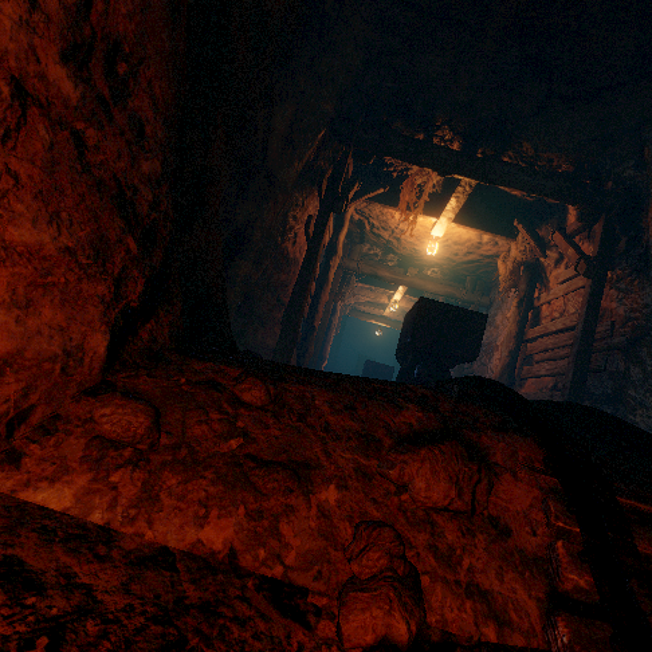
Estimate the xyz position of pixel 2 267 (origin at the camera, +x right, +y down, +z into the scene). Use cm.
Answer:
(-105, -19, 142)

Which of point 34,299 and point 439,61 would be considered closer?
point 34,299

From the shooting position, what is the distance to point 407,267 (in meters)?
13.8

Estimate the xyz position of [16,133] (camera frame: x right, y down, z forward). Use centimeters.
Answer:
(-99, -61, 142)

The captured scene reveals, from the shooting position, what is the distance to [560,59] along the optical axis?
5237 millimetres

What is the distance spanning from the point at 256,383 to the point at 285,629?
834 millimetres

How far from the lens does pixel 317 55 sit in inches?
205

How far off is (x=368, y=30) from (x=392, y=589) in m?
6.21

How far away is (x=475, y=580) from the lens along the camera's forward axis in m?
1.38

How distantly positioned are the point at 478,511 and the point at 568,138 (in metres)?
6.67

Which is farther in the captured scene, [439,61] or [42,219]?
[439,61]

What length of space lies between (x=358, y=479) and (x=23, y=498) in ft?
3.66

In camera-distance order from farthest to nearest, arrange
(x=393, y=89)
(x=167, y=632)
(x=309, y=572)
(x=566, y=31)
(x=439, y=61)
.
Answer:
(x=393, y=89) > (x=439, y=61) > (x=566, y=31) > (x=309, y=572) > (x=167, y=632)

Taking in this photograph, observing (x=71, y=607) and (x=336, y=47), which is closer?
(x=71, y=607)

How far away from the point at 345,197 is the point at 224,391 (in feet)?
18.3

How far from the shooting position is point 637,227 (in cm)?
618

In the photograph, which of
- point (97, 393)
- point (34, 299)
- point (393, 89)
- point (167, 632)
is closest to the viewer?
point (167, 632)

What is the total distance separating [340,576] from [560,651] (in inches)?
25.5

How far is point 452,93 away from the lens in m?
6.21

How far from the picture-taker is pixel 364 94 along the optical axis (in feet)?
22.3

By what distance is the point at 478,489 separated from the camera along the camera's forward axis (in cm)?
145

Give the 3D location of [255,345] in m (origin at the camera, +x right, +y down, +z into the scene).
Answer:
(-1.20, 0.35, 7.35)

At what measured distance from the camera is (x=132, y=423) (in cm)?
149
